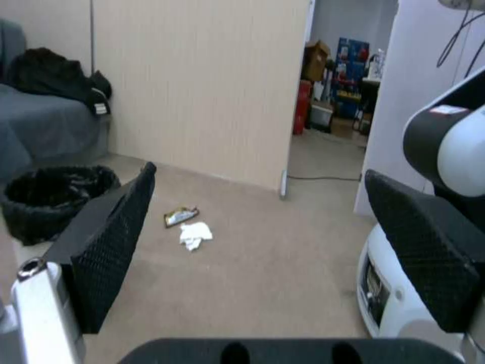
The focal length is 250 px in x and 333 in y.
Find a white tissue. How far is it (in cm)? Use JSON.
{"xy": [194, 233], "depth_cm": 104.9}
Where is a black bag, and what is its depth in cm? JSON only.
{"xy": [41, 213], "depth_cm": 51.7}
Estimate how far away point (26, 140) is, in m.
1.02
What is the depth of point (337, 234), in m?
1.27
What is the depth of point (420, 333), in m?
0.56
